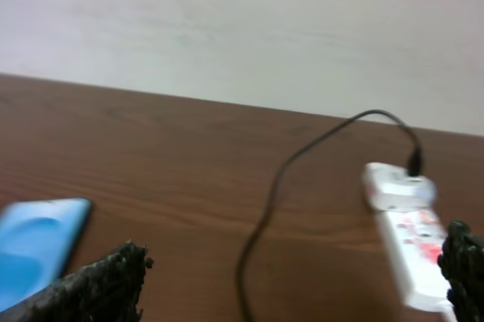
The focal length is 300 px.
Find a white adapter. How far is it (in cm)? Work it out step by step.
Pixel: (401, 193)
Opposite edges: (384, 242), (442, 228)
Size in pixels = √((442 − 384)² + (242 − 228)²) = 60 px
Real size ≈ 6.2 cm
Depth = focal length × real size ÷ size in pixels = 300 × 6.2 ÷ 60 = 31.0 cm
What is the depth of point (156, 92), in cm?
62.1
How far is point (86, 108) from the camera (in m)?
0.483
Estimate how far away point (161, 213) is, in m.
0.318
